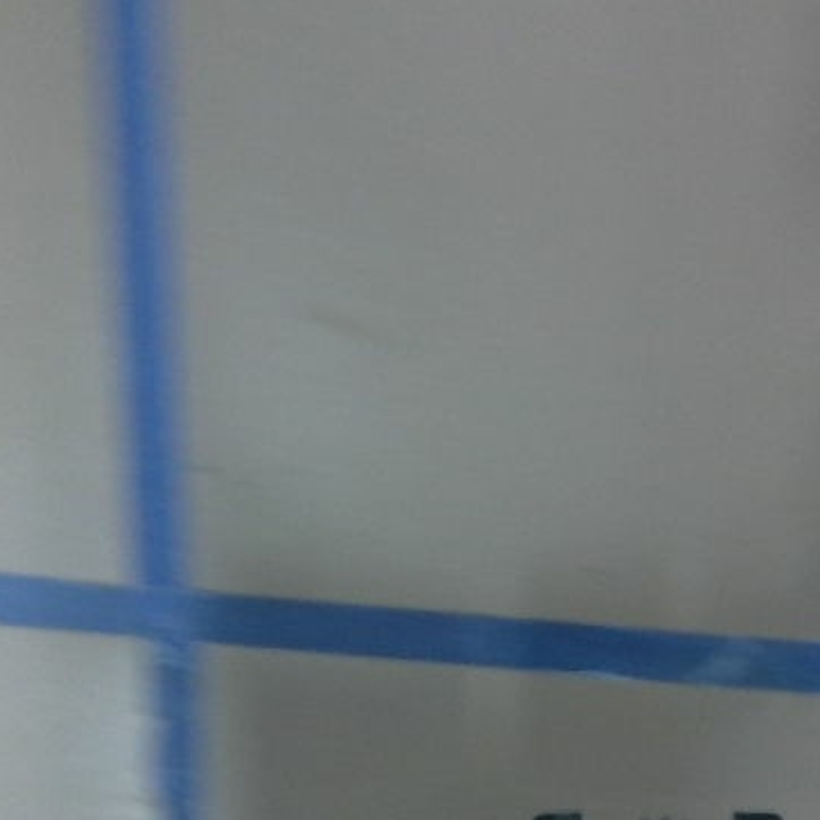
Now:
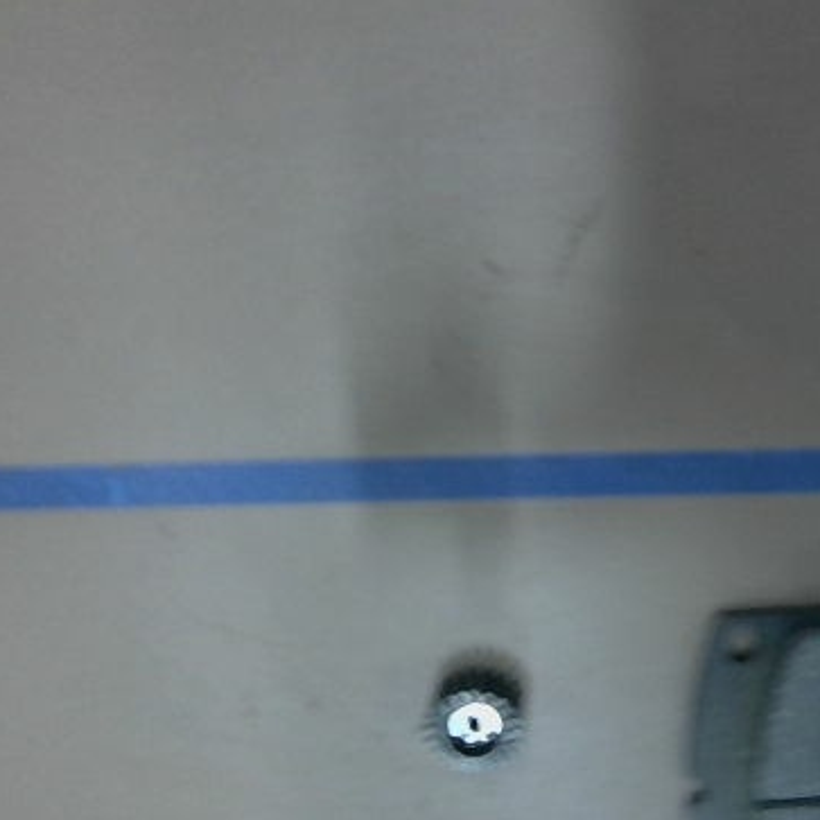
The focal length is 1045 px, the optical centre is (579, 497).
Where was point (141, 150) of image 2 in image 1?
out of view
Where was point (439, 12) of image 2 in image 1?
out of view
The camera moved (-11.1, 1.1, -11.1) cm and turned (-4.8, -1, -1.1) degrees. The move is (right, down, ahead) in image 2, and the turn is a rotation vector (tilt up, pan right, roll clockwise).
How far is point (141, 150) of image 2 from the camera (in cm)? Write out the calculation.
Match in image 1: out of view, so can't triangulate
Estimated depth ≈ 21.9 cm
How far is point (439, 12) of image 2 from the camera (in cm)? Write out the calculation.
Match in image 1: out of view, so can't triangulate
Estimated depth ≈ 21.1 cm
